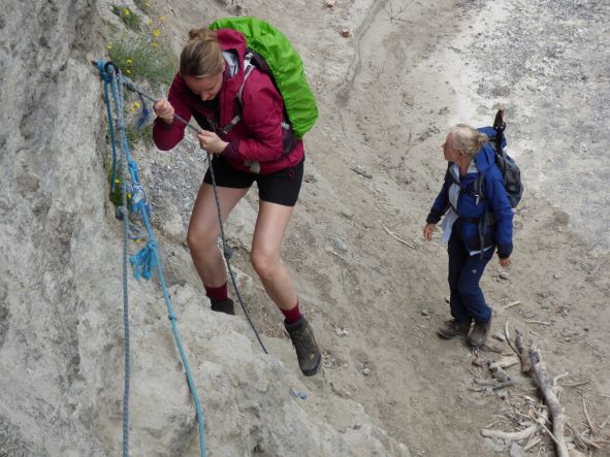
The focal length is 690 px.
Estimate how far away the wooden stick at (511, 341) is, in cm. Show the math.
Edges: (506, 321), (518, 355)
True size ≈ 39.7 cm
Size in the image = √((518 - 506)² + (355 - 321)²) = 36 px
Distance = focal length × true size / size in the image = 690 × 39.7 / 36 = 760.9 cm
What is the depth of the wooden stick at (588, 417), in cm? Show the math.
Edges: (581, 395), (595, 433)
True size ≈ 38.0 cm
Size in the image = √((595 - 581)² + (433 - 395)²) = 40 px
Distance = focal length × true size / size in the image = 690 × 38.0 / 40 = 655.5 cm
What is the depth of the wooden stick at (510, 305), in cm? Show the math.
Edges: (500, 308), (520, 301)
True size ≈ 25.9 cm
Size in the image = √((520 - 500)² + (308 - 301)²) = 21 px
Distance = focal length × true size / size in the image = 690 × 25.9 / 21 = 851.0 cm
